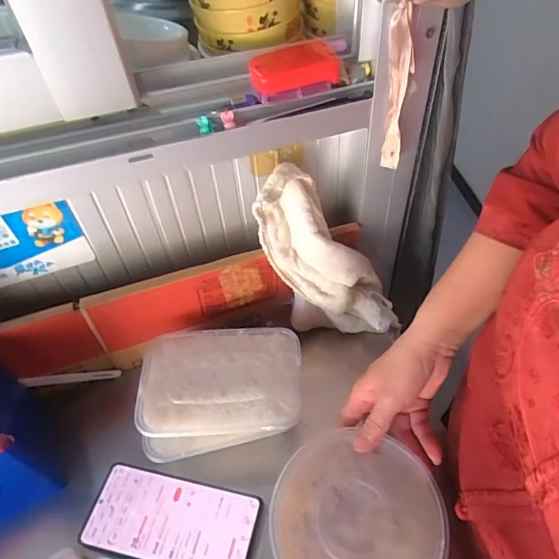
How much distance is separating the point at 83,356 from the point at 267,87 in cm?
34.2

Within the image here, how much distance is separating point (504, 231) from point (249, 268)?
0.848ft

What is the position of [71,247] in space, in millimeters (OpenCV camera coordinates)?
(-201, -32, 463)

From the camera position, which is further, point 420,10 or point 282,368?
point 282,368

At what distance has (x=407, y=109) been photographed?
42.2 centimetres

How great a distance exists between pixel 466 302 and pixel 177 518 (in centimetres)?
33.7

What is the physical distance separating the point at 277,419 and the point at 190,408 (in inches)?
3.34

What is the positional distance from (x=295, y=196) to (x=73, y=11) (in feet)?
0.78

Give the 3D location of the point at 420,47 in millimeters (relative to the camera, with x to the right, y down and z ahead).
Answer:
(121, -198, 371)

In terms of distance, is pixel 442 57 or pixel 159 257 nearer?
pixel 442 57

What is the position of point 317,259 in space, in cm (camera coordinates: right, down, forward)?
(4.2, -2.3, 49.8)

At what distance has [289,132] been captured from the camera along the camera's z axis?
40.3cm

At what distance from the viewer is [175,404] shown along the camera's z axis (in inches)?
18.33

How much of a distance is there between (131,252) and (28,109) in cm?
16.8

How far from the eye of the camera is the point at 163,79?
411 millimetres

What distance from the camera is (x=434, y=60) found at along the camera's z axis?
38.7cm

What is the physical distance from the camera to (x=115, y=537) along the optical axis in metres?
0.46

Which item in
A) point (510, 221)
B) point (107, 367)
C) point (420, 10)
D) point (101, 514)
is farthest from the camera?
point (107, 367)

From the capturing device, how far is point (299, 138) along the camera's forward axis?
0.41 metres

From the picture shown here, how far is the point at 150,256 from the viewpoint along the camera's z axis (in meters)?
0.51

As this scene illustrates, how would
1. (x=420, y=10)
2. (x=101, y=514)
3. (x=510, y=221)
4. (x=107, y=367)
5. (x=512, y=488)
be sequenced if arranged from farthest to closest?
(x=107, y=367)
(x=101, y=514)
(x=510, y=221)
(x=420, y=10)
(x=512, y=488)

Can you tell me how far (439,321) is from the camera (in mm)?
401

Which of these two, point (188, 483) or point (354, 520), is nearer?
point (354, 520)
